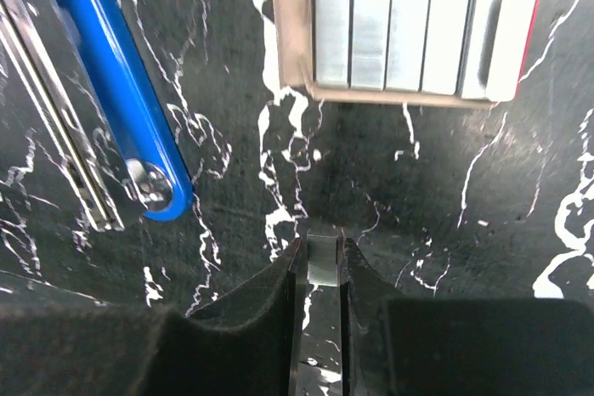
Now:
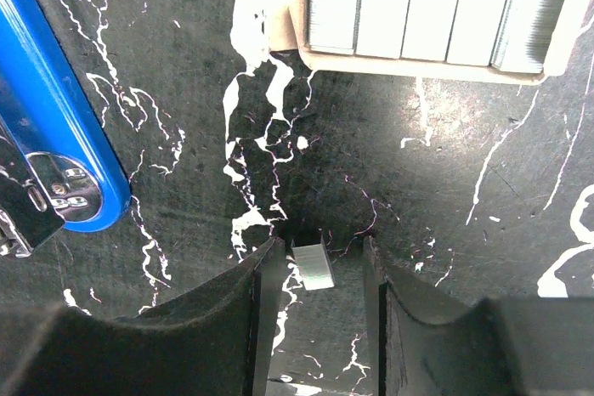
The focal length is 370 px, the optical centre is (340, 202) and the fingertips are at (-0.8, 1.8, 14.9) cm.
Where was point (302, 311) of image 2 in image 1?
[323, 298]
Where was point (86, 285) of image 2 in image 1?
[159, 265]
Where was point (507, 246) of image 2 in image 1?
[498, 249]
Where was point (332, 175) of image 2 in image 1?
[341, 181]
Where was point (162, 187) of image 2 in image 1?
[215, 188]
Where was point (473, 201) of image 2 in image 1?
[462, 206]
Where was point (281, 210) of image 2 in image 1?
[303, 209]
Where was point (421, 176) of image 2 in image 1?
[414, 183]
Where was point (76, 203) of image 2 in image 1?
[156, 198]
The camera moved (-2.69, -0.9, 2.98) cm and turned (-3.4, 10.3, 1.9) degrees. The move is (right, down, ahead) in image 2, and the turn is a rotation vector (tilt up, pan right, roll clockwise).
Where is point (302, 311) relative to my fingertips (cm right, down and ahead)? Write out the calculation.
Match in image 1: (323, 298)
Lens distortion: small
Corrected for the turn = (323, 298) rotated by (3.4, -10.3, -1.9) degrees = (259, 278)
Parallax in x = 259 - 302 = -43 px
Pixels from centre = 259 - 340 = -81 px
Depth = (focal length · move right - pixels from centre · move ahead) / parallax = (370 · (-2.69) - (-81) · 2.98) / (-43) = (-995.3 - (-241.38)) / (-43) = -753.92 / (-43) = 17.5 cm
Right of the camera = (x - centre x) · depth / focal length = (302 - 340) · 17.5 / 370 = -1.8 cm
Down from the camera = (y - centre y) · depth / focal length = (311 - 202) · 17.5 / 370 = 5.2 cm
From the fingertips = (right, down, depth) - fingertips = (-1.8, 5.2, 17.5) - (-0.8, 1.8, 14.9) = (-1.0, 3.4, 2.6) cm
Would closing now pinch that exact spot? no
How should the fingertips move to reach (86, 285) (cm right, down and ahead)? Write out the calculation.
Match in image 1: (159, 265)
Lens distortion: small
Corrected for the turn = (159, 265) rotated by (3.4, -10.3, -1.9) degrees = (72, 256)
Parallax in y = 256 - 285 = -29 px
Pixels from centre = 256 - 202 = 54 px
Depth = (focal length · move down - pixels from centre · move ahead) / parallax = (370 · (-0.9) - 54 · 2.98) / (-29) = (-333 - 160.92) / (-29) = -493.92 / (-29) = 17.0 cm
Right of the camera ≈ -11.9 cm
Down from the camera ≈ 3.9 cm
From the fingertips = (right, down, depth) - fingertips = (-11.9, 3.9, 17.0) - (-0.8, 1.8, 14.9) = (-11.1, 2.1, 2.1) cm
Would closing now pinch that exact spot? no
